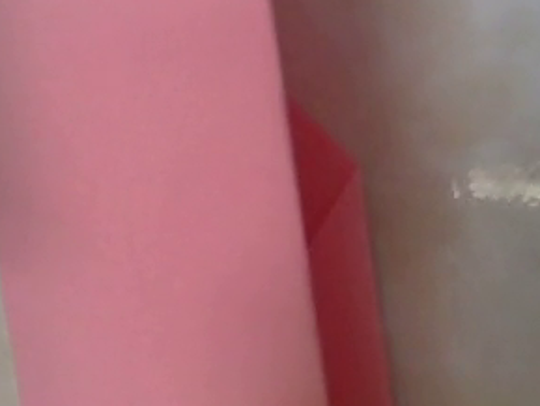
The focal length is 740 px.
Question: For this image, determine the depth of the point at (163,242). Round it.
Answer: 4 inches or so.

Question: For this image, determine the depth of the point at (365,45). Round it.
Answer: 4 inches or so.

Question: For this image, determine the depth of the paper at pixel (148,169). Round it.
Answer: 4 inches or so.

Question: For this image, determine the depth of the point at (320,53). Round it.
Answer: 4 inches or so.

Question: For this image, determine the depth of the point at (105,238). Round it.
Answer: 5 inches or so.

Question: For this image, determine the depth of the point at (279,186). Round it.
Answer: 4 inches or so.

